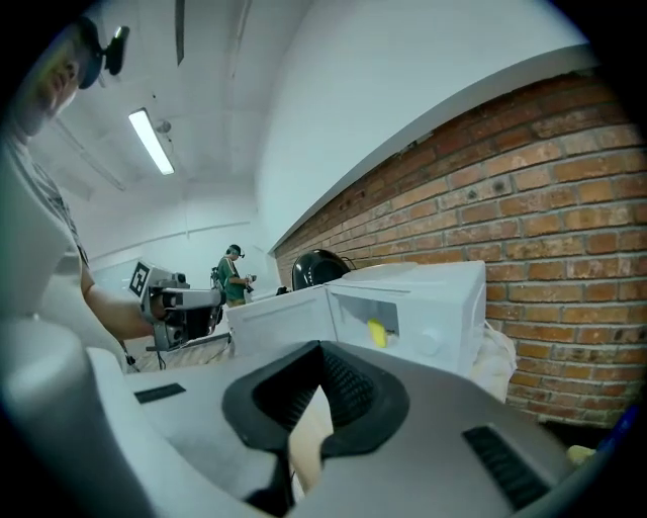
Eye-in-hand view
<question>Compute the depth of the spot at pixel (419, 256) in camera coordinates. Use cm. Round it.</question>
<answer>It's 51 cm away.</answer>
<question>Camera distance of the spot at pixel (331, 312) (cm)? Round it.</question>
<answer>About 55 cm from the camera.</answer>
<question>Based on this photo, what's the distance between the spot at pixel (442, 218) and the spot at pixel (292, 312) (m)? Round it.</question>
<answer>0.58 m or so.</answer>
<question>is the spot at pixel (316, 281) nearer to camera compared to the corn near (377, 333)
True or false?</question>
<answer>False</answer>
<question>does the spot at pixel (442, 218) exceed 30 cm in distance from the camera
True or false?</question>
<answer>True</answer>
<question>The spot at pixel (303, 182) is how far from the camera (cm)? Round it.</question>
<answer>Roughly 93 cm from the viewpoint.</answer>
